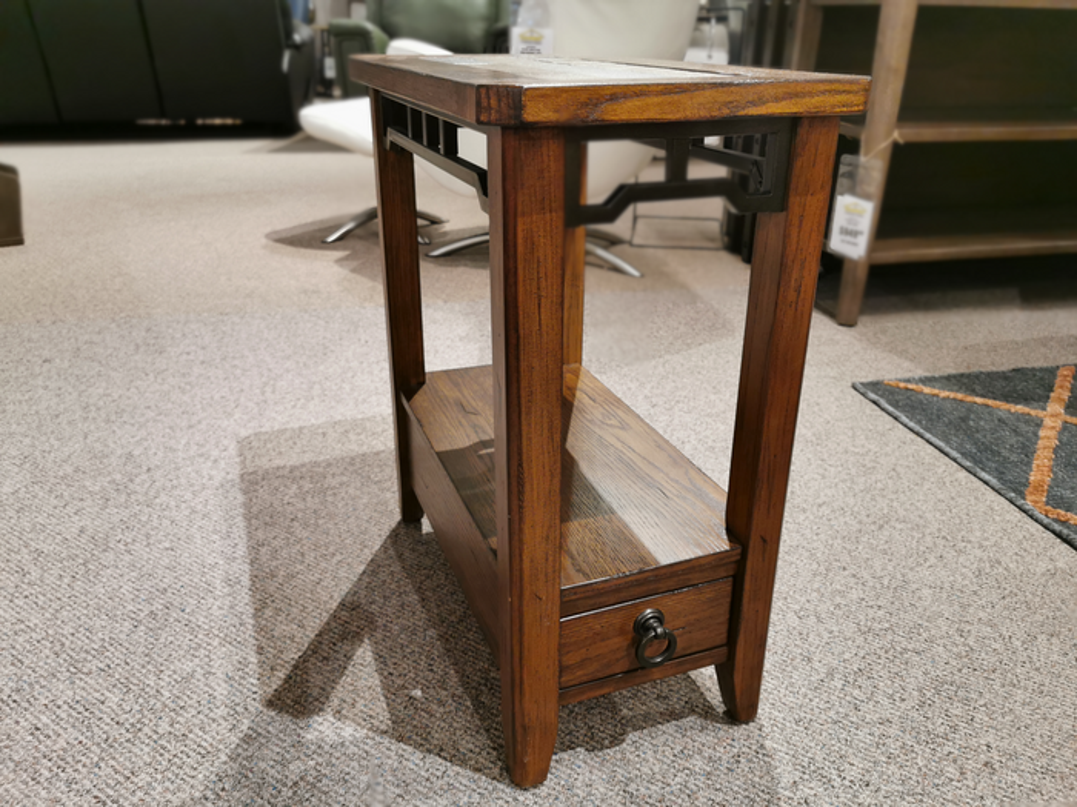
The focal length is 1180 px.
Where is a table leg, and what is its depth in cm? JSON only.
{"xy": [530, 434], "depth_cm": 96.9}
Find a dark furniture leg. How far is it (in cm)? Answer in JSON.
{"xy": [773, 400], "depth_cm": 104.5}
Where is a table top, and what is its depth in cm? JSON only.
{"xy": [603, 91], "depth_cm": 87.3}
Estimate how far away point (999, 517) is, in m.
1.553
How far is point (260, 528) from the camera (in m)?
1.524
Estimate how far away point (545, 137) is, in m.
0.884
